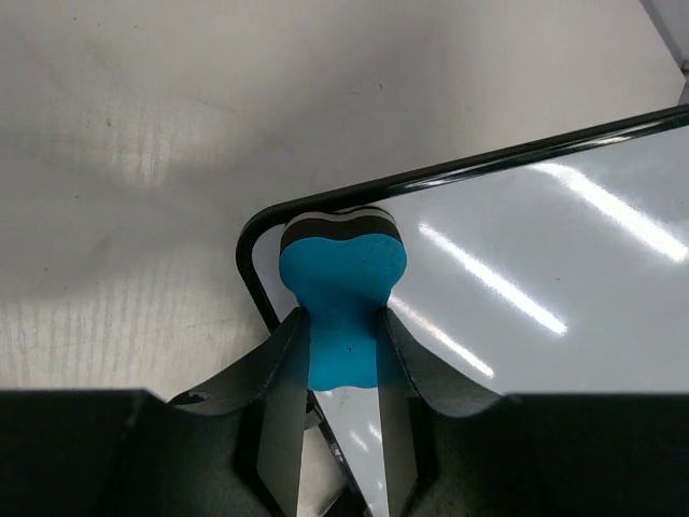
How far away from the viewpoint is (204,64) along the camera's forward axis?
5.44 inches

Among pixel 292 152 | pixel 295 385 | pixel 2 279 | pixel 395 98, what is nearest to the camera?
pixel 295 385

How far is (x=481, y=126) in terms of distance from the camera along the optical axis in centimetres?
26.0

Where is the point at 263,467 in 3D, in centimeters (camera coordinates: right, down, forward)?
(-1.2, 3.0, 6.3)

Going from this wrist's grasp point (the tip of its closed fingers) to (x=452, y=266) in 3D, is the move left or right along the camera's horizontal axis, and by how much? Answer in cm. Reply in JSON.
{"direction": "right", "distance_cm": 4.1}

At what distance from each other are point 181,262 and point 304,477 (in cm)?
16.8

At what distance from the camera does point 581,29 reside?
1.033 ft

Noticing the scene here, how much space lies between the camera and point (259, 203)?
0.555 ft

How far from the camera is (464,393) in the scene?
75mm

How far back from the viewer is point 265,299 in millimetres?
154

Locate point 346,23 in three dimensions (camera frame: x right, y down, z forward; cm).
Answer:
(0.0, -9.8, 17.0)

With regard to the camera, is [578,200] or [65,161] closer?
[65,161]

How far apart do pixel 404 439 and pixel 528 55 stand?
0.286m

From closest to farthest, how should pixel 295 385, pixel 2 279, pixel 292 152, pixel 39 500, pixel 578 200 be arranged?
pixel 39 500, pixel 295 385, pixel 2 279, pixel 578 200, pixel 292 152

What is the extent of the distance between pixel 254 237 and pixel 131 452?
112mm

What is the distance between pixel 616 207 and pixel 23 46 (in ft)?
0.610

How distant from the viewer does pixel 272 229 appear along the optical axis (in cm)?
14.0

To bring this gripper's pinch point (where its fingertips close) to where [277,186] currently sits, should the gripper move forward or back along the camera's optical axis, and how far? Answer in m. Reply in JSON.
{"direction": "forward", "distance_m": 0.022}

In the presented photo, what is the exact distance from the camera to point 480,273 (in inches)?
6.25

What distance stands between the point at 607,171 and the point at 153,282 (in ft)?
0.528

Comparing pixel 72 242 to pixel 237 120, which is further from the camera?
pixel 237 120

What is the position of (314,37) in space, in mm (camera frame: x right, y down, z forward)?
(-12, -88, 162)

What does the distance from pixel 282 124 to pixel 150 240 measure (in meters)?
0.066

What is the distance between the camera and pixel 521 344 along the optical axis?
0.187 m

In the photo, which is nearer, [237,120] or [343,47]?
[237,120]

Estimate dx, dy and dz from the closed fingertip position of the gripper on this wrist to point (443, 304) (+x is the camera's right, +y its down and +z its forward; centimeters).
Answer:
(3.9, -0.2, 1.7)

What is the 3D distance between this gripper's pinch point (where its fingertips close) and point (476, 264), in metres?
0.053
